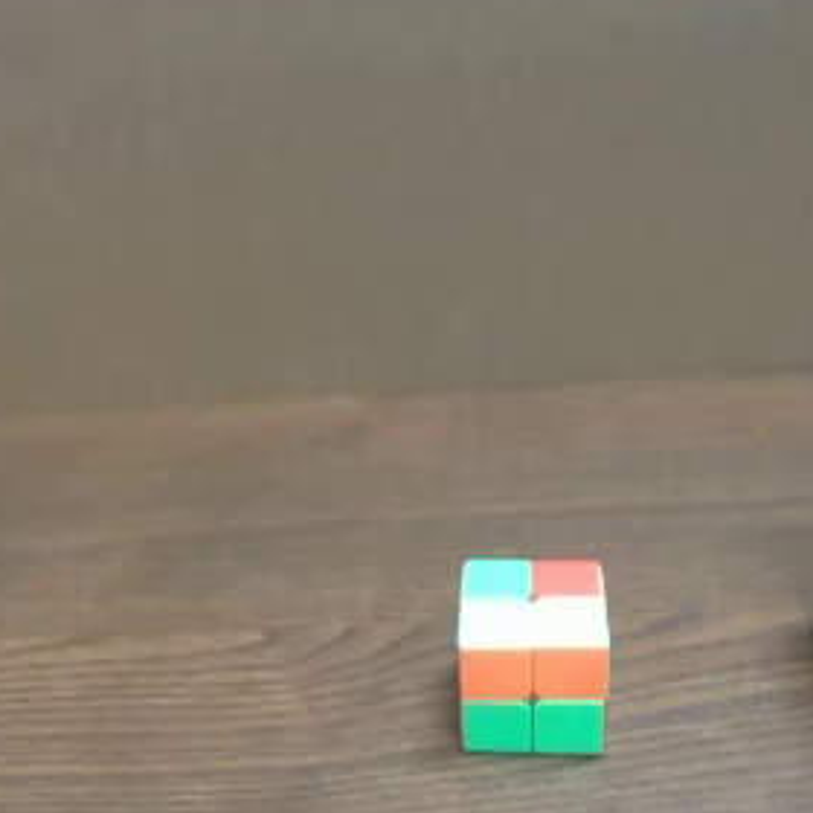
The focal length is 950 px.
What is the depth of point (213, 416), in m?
0.598
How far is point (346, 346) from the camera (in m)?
0.592
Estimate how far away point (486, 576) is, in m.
0.337
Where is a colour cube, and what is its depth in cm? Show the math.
Pixel: (532, 605)
Edges: (534, 561), (534, 753)
Span in the image = 753 − 561 = 192 px
Physical span ≈ 6.7 cm
Depth = focal length × physical span ÷ span in the image = 950 × 6.7 ÷ 192 = 33.2 cm
